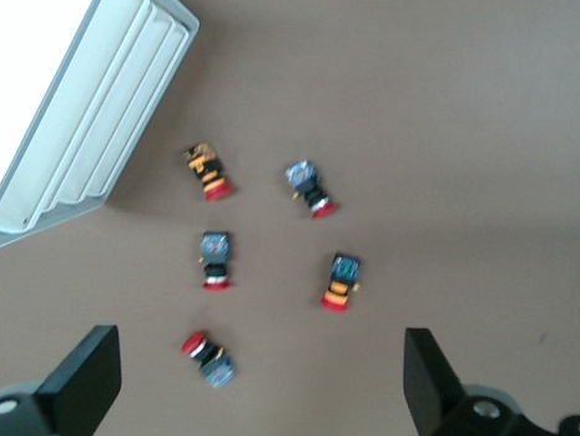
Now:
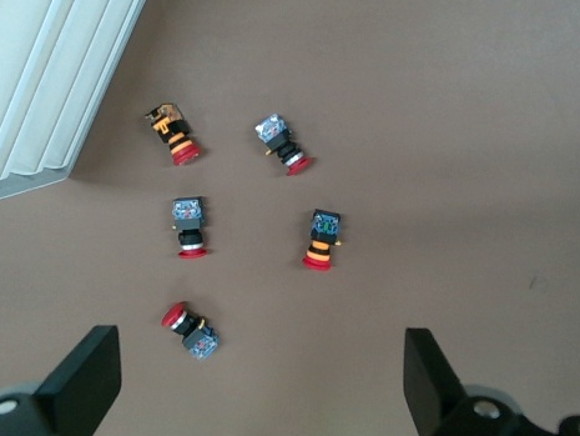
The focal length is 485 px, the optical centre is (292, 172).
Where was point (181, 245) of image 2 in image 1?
[206, 277]
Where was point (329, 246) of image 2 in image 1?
[348, 288]
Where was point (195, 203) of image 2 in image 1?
[222, 237]
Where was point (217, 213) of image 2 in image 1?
[242, 248]
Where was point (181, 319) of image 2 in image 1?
[200, 347]
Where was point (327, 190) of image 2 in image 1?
[349, 234]
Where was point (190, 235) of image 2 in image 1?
[215, 268]
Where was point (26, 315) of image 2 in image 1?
[54, 331]
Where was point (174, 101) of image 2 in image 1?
[209, 140]
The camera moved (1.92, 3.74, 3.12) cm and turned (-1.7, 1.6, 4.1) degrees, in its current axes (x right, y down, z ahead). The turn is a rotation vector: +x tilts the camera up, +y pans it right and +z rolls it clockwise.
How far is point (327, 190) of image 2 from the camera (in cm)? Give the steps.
In image 1: (349, 234)
Lens distortion: small
Corrected for the turn = (349, 234) rotated by (1.7, -1.6, -4.1) degrees = (339, 216)
Parallax in y = 216 - 190 = 26 px
Pixels from centre = 216 - 172 = 44 px
Depth = (focal length × move down - pixels from centre × move ahead) / parallax = (485 × 3.74 - 44 × 3.12) / 26 = (1813.9 - 137.28) / 26 = 1676.62 / 26 = 64.5 cm
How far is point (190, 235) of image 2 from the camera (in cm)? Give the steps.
In image 1: (215, 268)
Lens distortion: small
Corrected for the turn = (215, 268) rotated by (1.7, -1.6, -4.1) degrees = (208, 259)
Parallax in y = 259 - 235 = 24 px
Pixels from centre = 259 - 172 = 87 px
Depth = (focal length × move down - pixels from centre × move ahead) / parallax = (485 × 3.74 - 87 × 3.12) / 24 = (1813.9 - 271.44) / 24 = 1542.46 / 24 = 64.3 cm
